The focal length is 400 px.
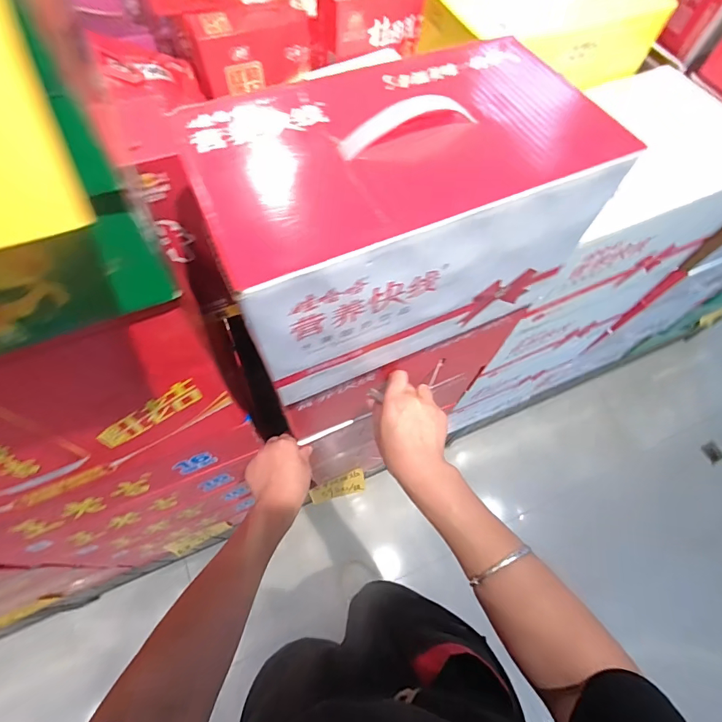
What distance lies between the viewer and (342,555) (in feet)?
4.126

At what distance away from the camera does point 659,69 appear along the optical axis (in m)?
0.581

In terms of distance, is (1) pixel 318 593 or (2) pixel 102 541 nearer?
(2) pixel 102 541

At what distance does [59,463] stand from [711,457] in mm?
1872

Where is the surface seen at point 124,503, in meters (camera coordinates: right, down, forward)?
(-0.347, 0.210, 0.590)

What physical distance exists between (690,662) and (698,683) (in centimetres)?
5.9

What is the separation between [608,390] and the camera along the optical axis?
5.019 ft

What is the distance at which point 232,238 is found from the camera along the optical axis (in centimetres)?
25.5

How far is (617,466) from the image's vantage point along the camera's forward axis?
5.144 feet

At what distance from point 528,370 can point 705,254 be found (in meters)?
0.347

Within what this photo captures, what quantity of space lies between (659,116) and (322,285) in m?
0.625

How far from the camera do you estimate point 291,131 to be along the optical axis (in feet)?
0.988

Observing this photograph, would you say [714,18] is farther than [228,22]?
No

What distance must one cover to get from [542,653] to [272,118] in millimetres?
467

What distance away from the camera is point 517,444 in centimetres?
165.6

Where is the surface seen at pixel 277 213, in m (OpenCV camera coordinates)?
(-0.057, -0.101, 0.275)

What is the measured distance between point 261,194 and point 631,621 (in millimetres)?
2057

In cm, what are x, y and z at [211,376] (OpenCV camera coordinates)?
(-15.1, 1.5, 40.7)

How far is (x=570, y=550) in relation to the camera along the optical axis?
168.4 cm

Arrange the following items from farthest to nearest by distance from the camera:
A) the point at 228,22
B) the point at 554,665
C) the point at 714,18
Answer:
the point at 228,22 → the point at 714,18 → the point at 554,665

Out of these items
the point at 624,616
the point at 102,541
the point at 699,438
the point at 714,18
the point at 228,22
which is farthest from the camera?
the point at 624,616

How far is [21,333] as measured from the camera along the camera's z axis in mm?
260
